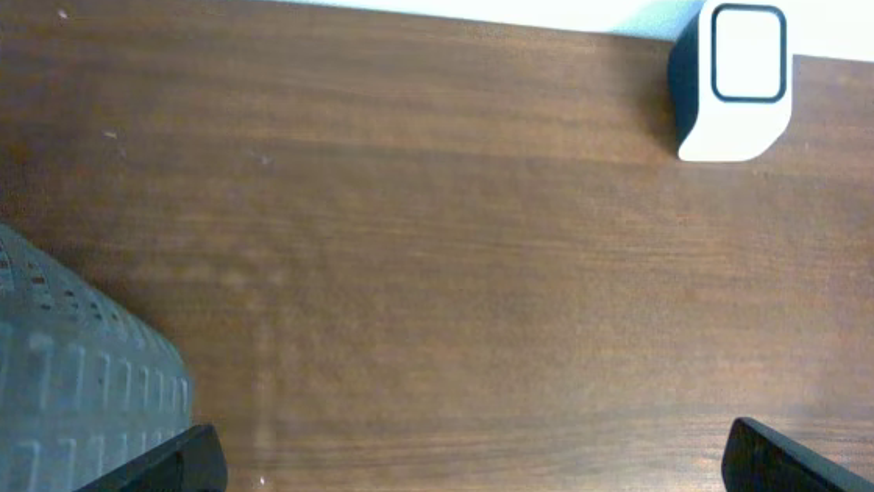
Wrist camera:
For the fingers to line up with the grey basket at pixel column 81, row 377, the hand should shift 6.3 in left.
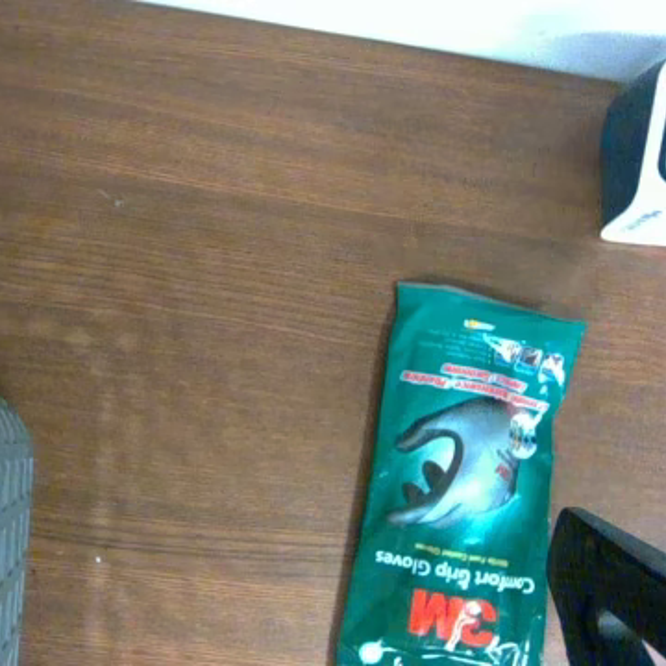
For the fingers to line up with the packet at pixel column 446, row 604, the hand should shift 5.1 in right.
